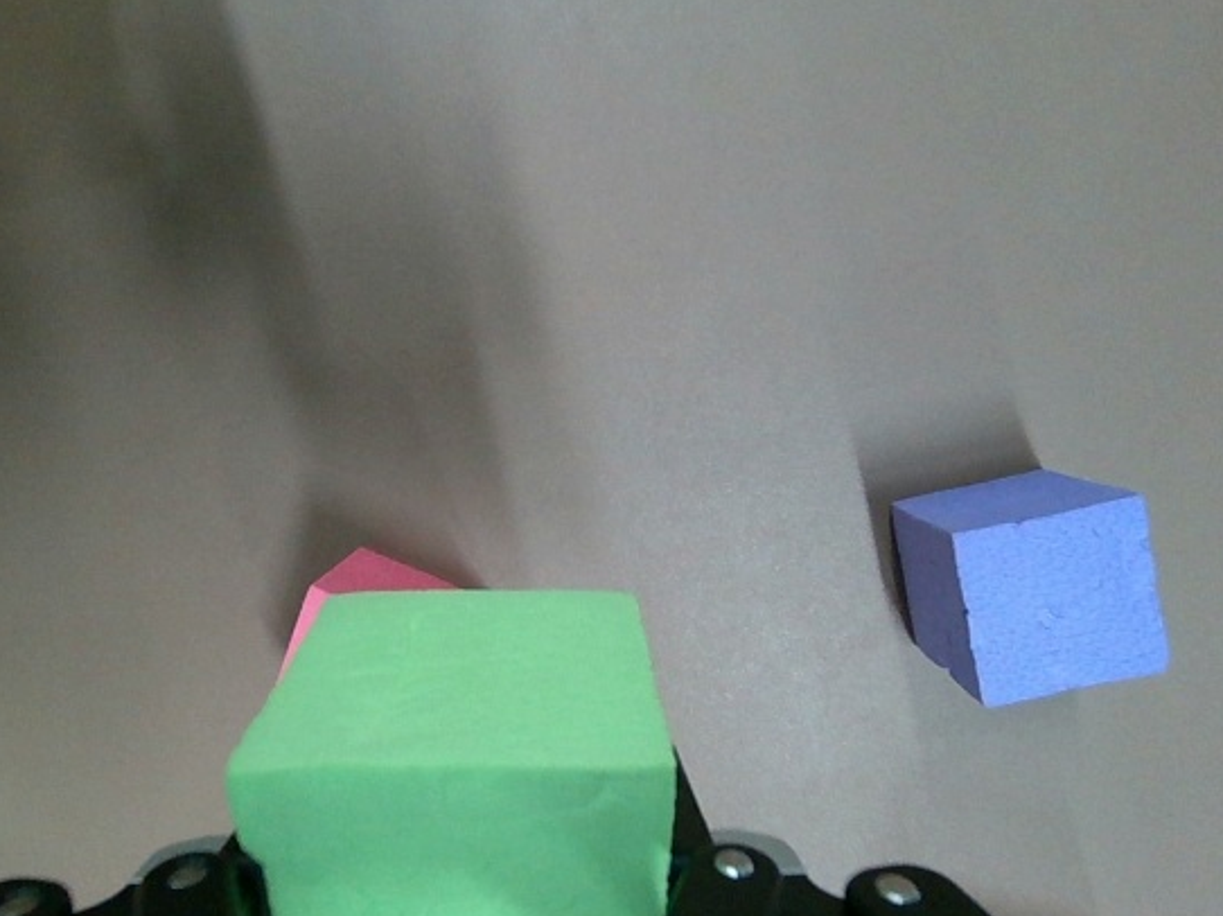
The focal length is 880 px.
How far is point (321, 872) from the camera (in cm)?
11.5
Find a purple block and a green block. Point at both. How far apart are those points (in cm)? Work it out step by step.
Purple block: at (1034, 585), depth ≈ 27.0 cm
Green block: at (459, 784), depth ≈ 11.2 cm
Difference across the image ≈ 16.4 cm
Depth difference = 27.0 - 11.2 = 15.8 cm
Total distance = √(difference across the image² + depth difference²) = √(16.4² + 15.8²) = 22.8 cm
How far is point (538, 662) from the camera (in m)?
0.140
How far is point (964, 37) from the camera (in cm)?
31.1
